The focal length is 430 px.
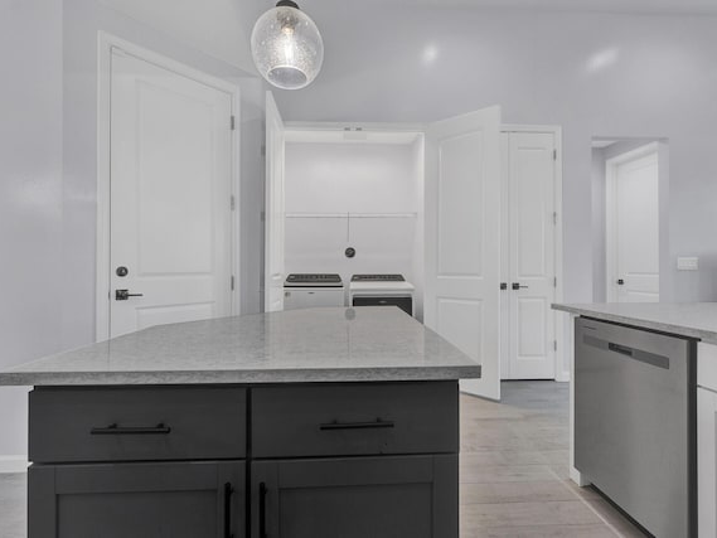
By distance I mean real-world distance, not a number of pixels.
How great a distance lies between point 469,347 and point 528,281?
0.88 m

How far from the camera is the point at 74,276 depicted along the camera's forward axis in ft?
7.88

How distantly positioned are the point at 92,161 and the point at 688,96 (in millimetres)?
4862

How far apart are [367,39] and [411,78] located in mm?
508

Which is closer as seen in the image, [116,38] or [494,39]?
[116,38]

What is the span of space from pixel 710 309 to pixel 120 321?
10.0 feet

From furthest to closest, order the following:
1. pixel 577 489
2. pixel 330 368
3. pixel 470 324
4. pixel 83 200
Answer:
1. pixel 470 324
2. pixel 83 200
3. pixel 577 489
4. pixel 330 368

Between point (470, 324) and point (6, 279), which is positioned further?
point (470, 324)

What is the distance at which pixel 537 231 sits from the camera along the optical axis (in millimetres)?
3827

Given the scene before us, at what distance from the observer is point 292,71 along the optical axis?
171cm

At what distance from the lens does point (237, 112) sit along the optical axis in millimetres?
3072

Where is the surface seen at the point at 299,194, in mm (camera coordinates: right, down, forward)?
(-694, -871, 4989)

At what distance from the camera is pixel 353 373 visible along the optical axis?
2.84ft

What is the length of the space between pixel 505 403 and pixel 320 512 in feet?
9.10

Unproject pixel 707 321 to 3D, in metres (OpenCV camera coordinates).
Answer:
(1.20, 0.18, 1.48)

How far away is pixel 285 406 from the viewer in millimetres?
872

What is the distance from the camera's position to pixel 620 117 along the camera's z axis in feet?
12.7

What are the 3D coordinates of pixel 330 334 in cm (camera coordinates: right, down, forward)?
(-8, 20, 127)

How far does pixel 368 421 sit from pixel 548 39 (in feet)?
13.5

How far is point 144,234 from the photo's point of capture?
265 cm

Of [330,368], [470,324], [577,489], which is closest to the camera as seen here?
[330,368]

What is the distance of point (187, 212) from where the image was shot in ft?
9.33

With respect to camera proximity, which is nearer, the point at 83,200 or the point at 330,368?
the point at 330,368
